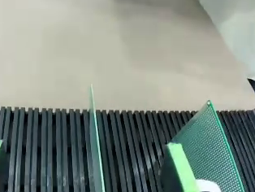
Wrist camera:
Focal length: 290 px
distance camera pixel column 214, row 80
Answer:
Looking through the camera, pixel column 214, row 80 is about 46.1 cm away.
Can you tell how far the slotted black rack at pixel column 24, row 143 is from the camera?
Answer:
In camera coordinates, the slotted black rack at pixel column 24, row 143 has a depth of 29.1 cm.
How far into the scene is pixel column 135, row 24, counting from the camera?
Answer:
In this image, the depth of pixel column 135, row 24 is roughly 50.6 cm.
